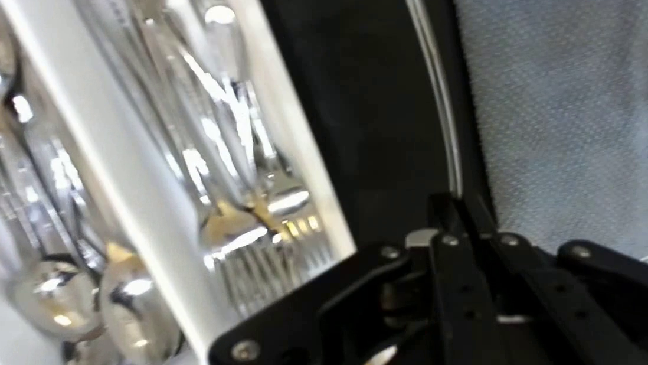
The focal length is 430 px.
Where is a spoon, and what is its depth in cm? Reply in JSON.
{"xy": [137, 318], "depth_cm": 24.0}
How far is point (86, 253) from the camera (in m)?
0.249
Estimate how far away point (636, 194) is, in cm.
30.1
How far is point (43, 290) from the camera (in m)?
0.243
